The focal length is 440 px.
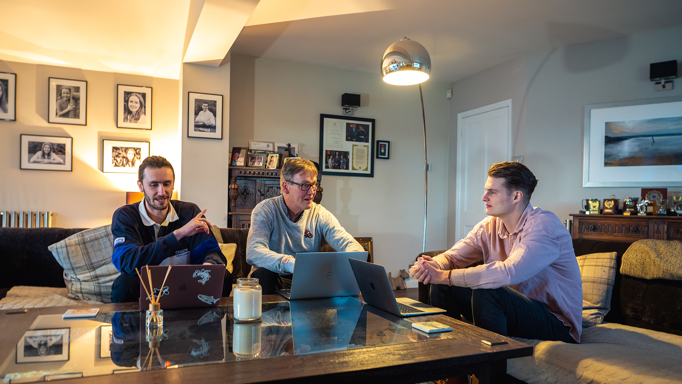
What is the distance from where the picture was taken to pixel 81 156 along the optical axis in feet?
15.8

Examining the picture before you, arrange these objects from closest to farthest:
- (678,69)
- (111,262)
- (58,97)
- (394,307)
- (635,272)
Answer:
(394,307)
(635,272)
(111,262)
(678,69)
(58,97)

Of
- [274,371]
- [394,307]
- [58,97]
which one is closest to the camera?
[274,371]

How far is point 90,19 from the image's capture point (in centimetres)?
375

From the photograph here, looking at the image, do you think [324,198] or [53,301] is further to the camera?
[324,198]

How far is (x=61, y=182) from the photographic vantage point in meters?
4.75

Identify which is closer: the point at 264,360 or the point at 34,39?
the point at 264,360

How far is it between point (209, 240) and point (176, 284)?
723mm

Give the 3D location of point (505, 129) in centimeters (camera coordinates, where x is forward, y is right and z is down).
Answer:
(488, 184, -69)

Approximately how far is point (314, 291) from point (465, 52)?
3.70 metres

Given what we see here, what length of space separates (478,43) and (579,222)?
1.98 metres

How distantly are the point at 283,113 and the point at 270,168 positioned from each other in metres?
0.79

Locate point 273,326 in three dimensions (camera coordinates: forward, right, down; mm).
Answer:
(1359, -210, 420)

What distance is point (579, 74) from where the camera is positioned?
14.3ft

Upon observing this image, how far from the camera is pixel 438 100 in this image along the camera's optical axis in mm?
5770

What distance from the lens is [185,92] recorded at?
4199mm

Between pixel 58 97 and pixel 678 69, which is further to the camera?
pixel 58 97

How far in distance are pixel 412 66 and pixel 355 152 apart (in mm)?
2710

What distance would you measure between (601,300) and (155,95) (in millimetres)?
4882

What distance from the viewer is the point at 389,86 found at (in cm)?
551

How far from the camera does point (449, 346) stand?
47.4 inches

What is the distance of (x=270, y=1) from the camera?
3539 mm

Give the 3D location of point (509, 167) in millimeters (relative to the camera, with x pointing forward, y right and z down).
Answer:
(2008, 777, -114)
